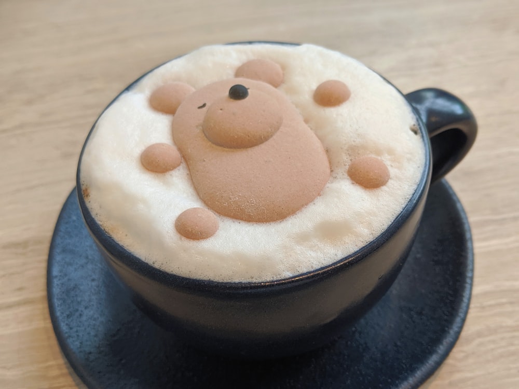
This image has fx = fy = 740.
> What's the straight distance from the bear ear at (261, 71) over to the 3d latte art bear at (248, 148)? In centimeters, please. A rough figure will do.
~3 centimeters.
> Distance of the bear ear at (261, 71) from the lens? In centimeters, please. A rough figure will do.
~24 centimeters.
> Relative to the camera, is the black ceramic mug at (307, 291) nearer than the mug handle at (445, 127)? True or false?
True.
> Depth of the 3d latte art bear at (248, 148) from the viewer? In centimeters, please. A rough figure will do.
~22 centimeters.
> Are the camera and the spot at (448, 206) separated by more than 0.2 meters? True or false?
True.
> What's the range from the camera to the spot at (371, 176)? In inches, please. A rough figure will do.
~8 inches.
